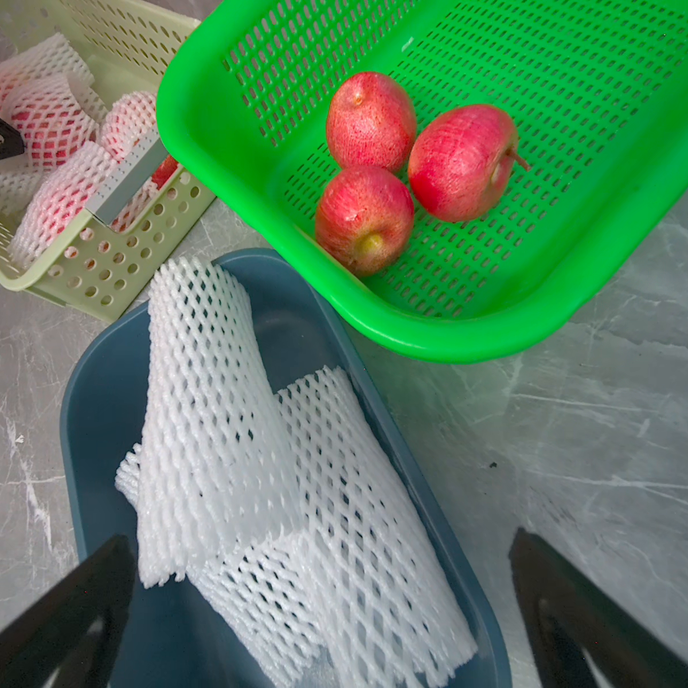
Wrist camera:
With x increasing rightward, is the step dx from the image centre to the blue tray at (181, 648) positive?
No

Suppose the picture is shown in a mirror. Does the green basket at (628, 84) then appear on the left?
Yes

